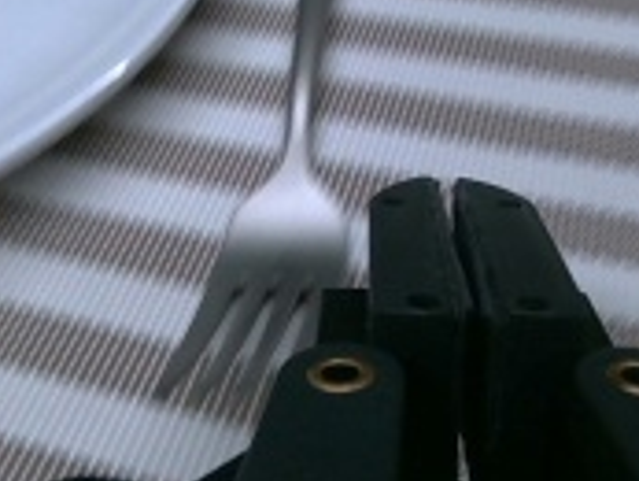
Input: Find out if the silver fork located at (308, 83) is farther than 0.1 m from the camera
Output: Yes
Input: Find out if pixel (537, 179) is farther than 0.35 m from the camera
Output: No
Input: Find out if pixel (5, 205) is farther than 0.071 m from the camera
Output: Yes
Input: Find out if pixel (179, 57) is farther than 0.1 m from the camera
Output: Yes
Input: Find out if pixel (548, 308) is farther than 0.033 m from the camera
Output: Yes
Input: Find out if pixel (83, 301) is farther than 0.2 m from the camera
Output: No
